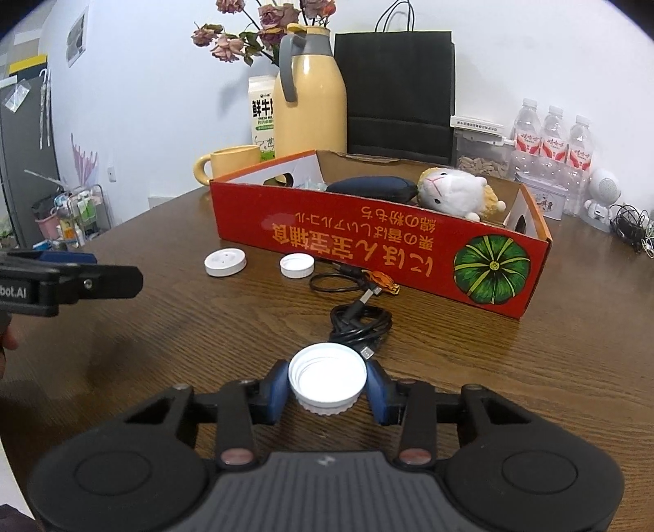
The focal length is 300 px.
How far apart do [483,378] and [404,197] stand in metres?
0.16

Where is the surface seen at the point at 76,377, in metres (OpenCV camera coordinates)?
(-0.186, 0.061, 0.162)

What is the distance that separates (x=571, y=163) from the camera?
16.79 inches

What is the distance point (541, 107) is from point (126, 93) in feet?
5.00

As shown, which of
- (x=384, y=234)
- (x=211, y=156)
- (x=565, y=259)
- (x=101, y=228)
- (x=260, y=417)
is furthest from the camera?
(x=101, y=228)

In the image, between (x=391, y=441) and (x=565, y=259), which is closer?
(x=391, y=441)

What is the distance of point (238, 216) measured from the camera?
30.2 cm

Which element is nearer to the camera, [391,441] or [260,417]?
[260,417]

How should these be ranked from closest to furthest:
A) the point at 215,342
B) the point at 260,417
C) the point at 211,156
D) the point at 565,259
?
the point at 260,417, the point at 215,342, the point at 565,259, the point at 211,156

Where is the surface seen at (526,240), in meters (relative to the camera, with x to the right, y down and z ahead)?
(0.138, -0.038, 0.176)

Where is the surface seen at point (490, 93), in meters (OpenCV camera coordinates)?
(0.354, -0.437, 0.480)

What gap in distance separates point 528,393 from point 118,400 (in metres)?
0.26

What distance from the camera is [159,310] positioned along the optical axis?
8.97 inches

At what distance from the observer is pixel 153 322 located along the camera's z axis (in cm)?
21.6

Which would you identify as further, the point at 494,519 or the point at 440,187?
the point at 440,187

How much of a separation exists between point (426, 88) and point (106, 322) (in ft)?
2.00

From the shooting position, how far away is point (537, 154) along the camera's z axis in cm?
46.0

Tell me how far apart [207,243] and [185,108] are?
34.34 inches

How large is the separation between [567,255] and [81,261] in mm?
552

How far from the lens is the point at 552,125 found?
1.407ft

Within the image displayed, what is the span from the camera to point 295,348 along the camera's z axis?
0.637 feet

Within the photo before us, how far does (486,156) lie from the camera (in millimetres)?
465

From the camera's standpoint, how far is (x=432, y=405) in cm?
7.8
